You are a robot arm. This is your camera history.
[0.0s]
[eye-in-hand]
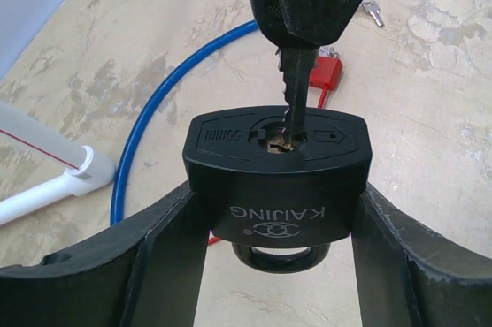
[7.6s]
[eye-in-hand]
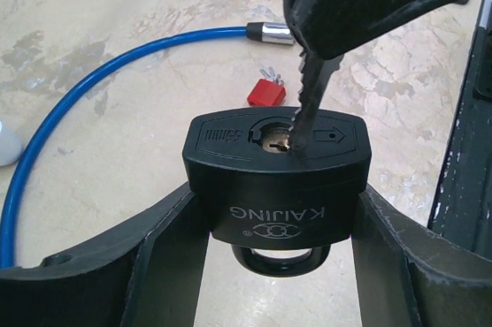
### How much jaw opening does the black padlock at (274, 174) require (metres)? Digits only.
0.05

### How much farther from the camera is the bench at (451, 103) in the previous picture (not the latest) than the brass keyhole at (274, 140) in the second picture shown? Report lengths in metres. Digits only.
0.25

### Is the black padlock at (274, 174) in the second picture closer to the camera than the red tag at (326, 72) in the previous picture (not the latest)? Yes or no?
yes

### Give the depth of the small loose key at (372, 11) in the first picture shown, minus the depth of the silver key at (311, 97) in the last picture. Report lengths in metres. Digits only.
0.35

